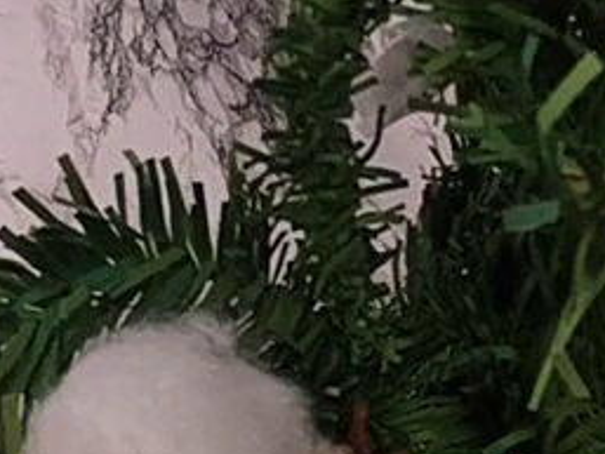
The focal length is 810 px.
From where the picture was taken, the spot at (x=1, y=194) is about 0.32 metres away.
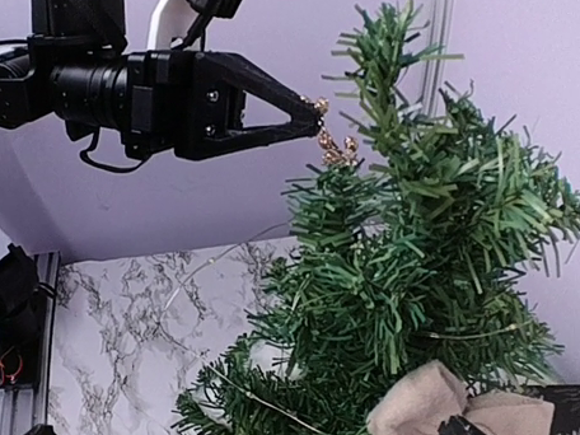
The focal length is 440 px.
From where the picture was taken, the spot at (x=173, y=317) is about 0.63 metres away.
